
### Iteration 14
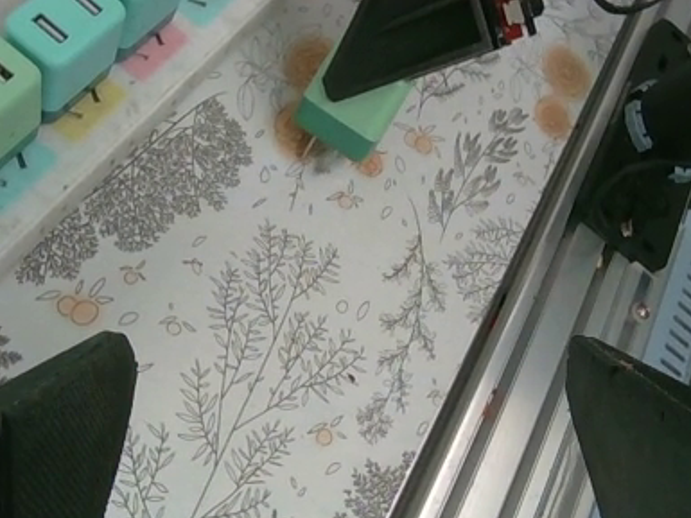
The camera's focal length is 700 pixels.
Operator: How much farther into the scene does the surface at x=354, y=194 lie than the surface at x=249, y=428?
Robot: About 5.9 centimeters further away.
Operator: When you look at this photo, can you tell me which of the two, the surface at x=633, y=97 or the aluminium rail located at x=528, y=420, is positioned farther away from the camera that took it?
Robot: Looks like the surface at x=633, y=97.
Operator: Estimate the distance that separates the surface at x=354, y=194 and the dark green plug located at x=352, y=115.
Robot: Estimated: 4.2 centimeters.

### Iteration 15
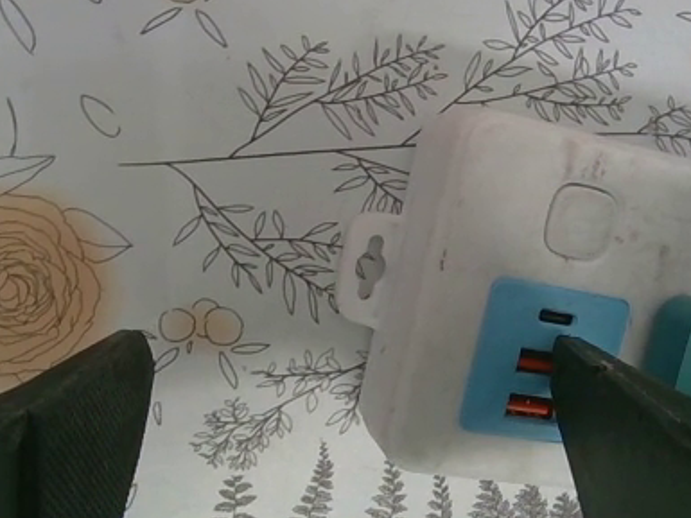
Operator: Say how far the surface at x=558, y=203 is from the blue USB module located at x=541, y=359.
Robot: 3.3 centimeters
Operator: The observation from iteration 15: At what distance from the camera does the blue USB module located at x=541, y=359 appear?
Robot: 14.9 centimeters from the camera.
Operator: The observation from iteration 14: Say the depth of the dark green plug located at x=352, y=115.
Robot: The depth is 34.4 centimeters.

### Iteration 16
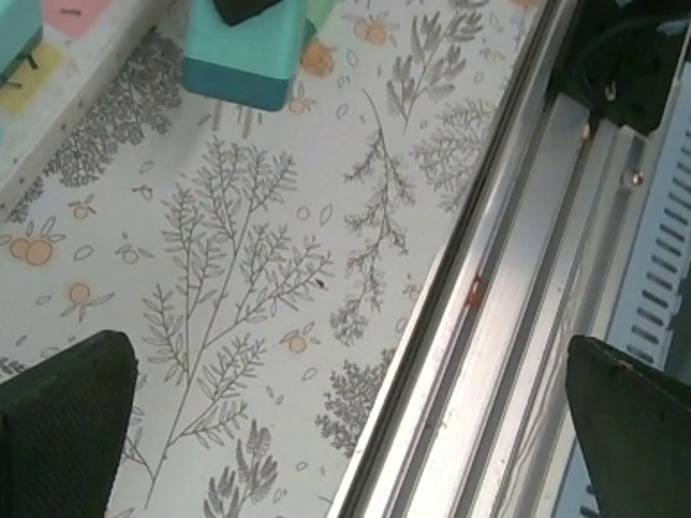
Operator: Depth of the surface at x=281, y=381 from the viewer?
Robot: Close to 31.4 centimeters.
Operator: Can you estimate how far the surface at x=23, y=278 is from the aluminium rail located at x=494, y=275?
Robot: That's roughly 22.1 centimeters.
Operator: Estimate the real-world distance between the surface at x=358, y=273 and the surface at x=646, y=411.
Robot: 23.3 centimeters or so.

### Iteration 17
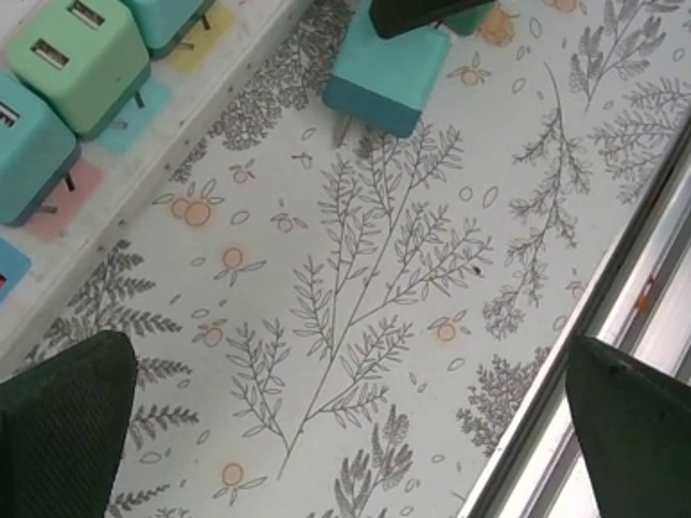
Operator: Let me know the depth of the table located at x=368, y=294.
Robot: The table located at x=368, y=294 sits about 30.4 centimeters away.
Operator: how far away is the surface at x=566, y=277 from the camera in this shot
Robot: It's about 31.6 centimeters away.
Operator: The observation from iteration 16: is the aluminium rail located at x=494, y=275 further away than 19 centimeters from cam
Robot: yes
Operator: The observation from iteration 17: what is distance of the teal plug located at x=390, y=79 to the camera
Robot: Approximately 28.9 centimeters.
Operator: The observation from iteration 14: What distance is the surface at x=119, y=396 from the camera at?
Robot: I'd say 13.8 centimeters.
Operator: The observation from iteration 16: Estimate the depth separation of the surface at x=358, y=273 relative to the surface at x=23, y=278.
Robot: About 4.6 centimeters.
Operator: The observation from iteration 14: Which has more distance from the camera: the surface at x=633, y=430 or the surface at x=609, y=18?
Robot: the surface at x=609, y=18
